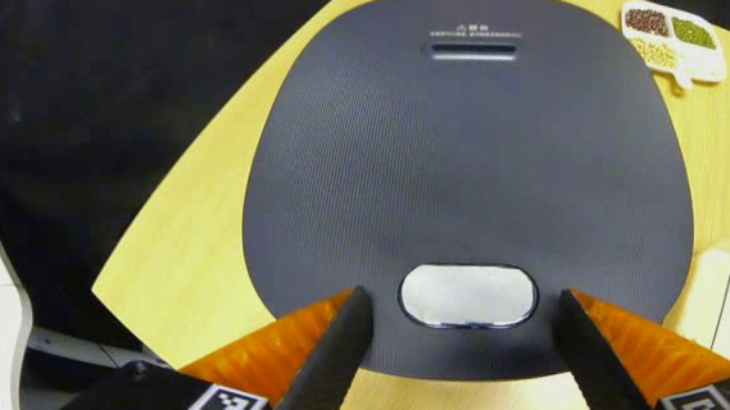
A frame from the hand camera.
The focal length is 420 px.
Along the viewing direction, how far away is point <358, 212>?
6.6in
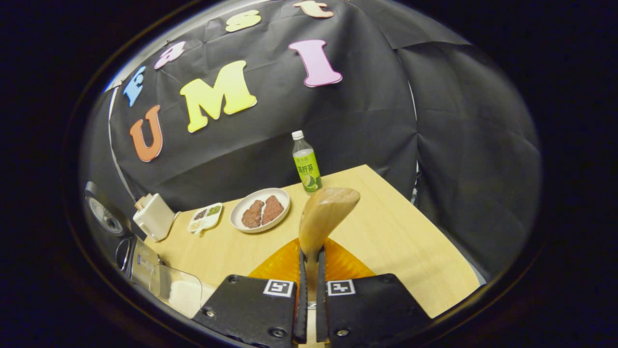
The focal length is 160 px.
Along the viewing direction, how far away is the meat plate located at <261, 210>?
18.2in
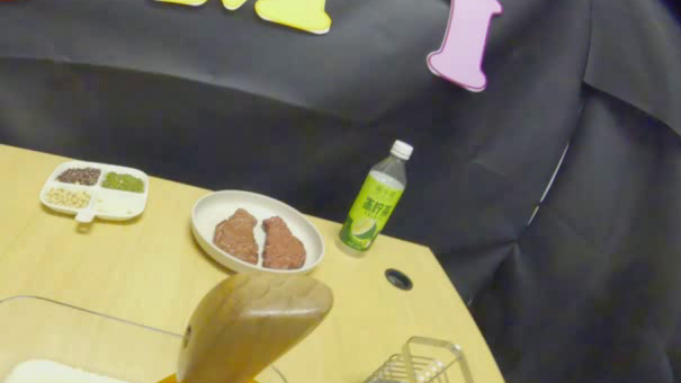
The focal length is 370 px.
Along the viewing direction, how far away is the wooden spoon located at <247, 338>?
3.3in
